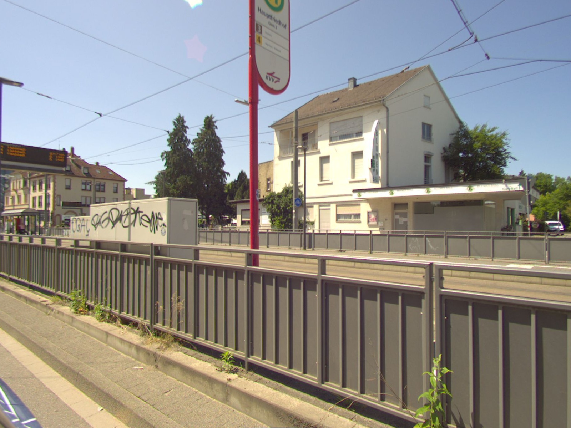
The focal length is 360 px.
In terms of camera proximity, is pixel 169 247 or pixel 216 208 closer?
pixel 169 247

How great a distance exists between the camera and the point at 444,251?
12506mm

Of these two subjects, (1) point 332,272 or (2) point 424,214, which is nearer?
(1) point 332,272

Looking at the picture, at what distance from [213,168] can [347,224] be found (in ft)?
92.9

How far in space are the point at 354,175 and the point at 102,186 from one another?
69077mm

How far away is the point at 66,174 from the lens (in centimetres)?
1032

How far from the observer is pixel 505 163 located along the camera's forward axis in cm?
2962

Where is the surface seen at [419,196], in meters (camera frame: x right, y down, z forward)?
(9.00, -1.12, 23.94)

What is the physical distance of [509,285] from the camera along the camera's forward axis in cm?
844

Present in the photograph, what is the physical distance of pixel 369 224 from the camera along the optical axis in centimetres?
2624

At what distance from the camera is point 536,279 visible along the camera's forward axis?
8557mm

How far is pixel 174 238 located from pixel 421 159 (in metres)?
27.8

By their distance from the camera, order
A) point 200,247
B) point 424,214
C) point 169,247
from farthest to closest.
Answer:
point 424,214, point 200,247, point 169,247

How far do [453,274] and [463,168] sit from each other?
26.1m

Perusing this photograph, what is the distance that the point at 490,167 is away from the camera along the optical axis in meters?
28.8

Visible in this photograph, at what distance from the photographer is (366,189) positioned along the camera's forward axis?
24.0m

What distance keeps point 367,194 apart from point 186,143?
32.6m

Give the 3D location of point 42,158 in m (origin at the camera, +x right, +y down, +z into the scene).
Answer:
(-6.76, -1.52, 9.85)

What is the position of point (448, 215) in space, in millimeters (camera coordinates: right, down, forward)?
(10397, 116, 22875)

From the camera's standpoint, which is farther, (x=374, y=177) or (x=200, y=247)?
(x=374, y=177)

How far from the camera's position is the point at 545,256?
1068 cm

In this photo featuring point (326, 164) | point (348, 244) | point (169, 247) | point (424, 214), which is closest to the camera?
point (169, 247)

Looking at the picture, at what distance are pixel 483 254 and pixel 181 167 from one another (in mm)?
41627
